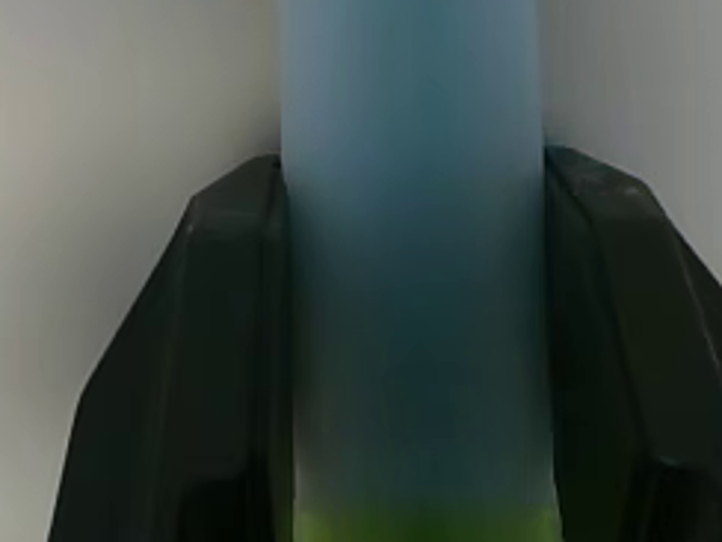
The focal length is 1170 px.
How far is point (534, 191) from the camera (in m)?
0.112
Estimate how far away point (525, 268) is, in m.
0.111
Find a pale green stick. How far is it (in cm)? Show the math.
Position in the image: (403, 31)
Edges: (285, 181), (539, 169)
Apparent span = √((539 − 285)² + (181 − 169)²) = 254 px
Actual span ≈ 2.4 cm
Depth = focal length × actual span / apparent span = 1170 × 2.4 / 254 = 11.1 cm
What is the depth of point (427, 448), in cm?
11.0
